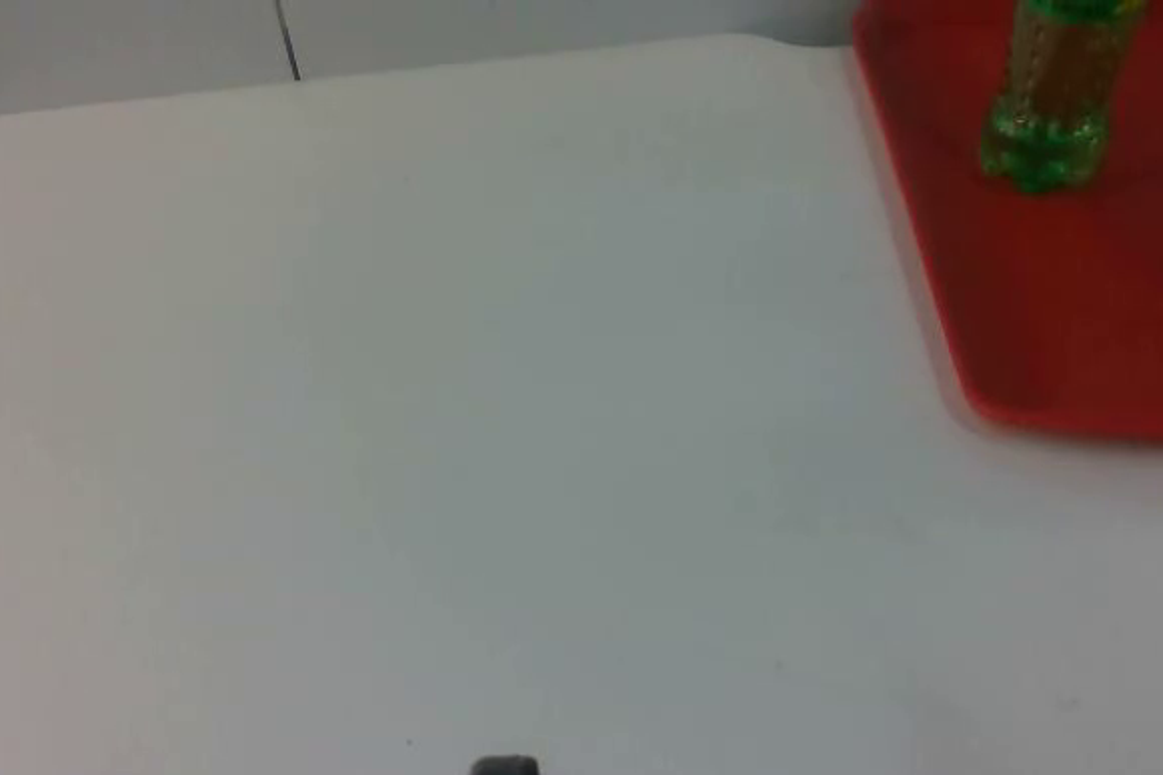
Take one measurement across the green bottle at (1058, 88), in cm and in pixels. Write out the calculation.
Real span ≈ 4.9 cm
Edges: (1005, 74), (1108, 102)
Span in the image = √((1108 - 1005)² + (102 - 74)²) = 107 px
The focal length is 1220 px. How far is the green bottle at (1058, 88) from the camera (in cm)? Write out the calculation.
Depth = focal length × real span / span in the image = 1220 × 4.9 / 107 = 55.9 cm
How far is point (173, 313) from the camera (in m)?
0.603
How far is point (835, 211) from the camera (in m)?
0.626
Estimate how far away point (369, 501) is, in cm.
51.8
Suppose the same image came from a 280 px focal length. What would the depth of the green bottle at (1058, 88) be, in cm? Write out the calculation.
Depth = focal length × real span / span in the image = 280 × 4.9 / 107 = 12.8 cm
